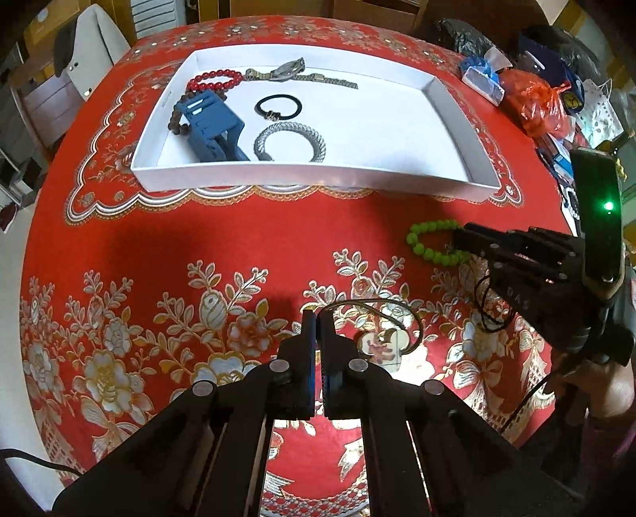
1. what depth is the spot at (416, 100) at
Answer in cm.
26.0
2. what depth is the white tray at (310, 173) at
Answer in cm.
16.8
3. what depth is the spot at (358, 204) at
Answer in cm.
18.9
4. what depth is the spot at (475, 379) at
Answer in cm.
15.9
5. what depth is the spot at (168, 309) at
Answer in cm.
14.1
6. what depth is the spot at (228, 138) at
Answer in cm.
14.3
